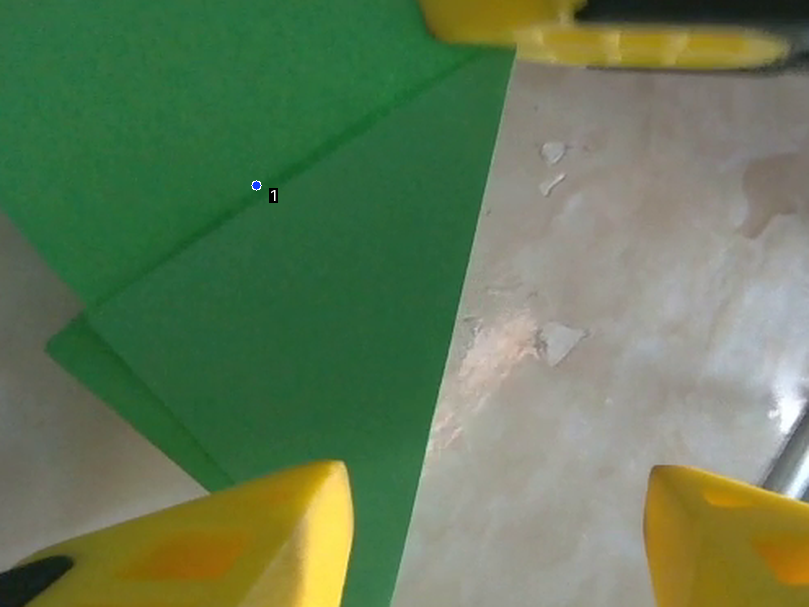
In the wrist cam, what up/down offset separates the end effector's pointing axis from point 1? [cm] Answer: Up by 3.2cm
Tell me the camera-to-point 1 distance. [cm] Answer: 12.2cm
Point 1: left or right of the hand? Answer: Left
